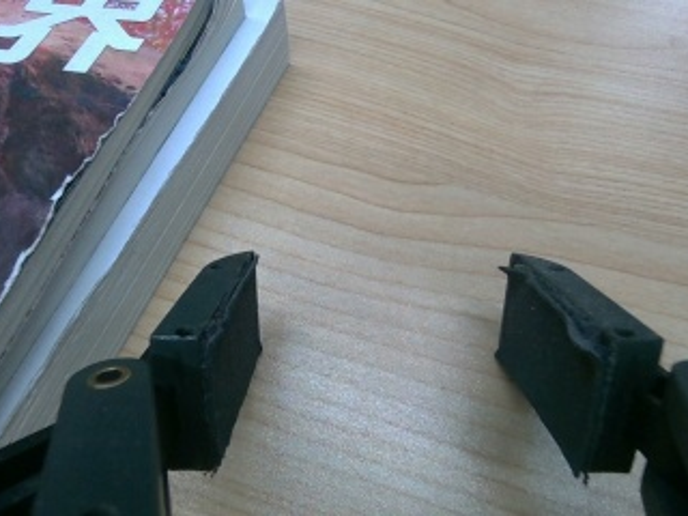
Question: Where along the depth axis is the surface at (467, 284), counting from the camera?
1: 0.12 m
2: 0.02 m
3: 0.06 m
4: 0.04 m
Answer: 1: 0.12 m

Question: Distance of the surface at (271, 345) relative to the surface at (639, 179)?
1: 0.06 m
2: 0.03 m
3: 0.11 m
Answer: 3: 0.11 m

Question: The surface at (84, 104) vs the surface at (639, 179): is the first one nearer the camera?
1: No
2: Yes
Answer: 2: Yes

